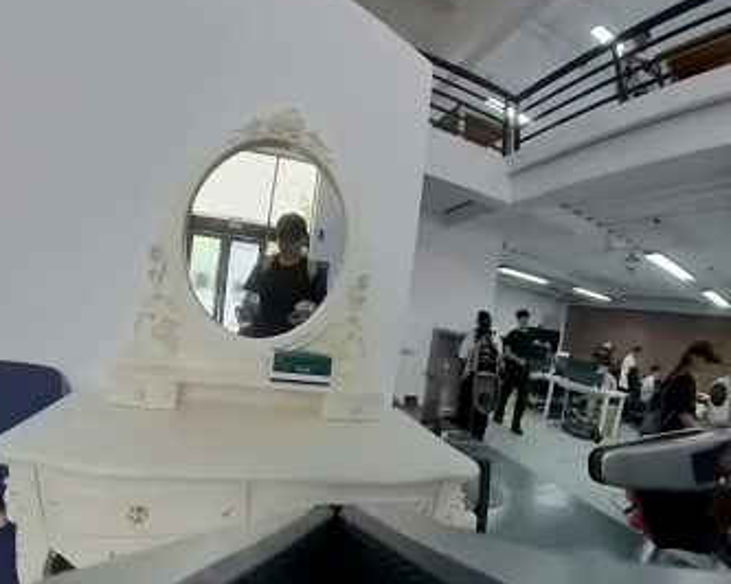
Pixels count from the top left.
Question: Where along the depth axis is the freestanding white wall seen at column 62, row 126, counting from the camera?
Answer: It's 0.712 m away.

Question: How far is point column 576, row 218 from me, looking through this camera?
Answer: About 3.743 m.

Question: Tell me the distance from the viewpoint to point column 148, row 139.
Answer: I'd say 0.791 m.

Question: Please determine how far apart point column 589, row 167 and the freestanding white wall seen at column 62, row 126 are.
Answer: About 3.066 m apart.

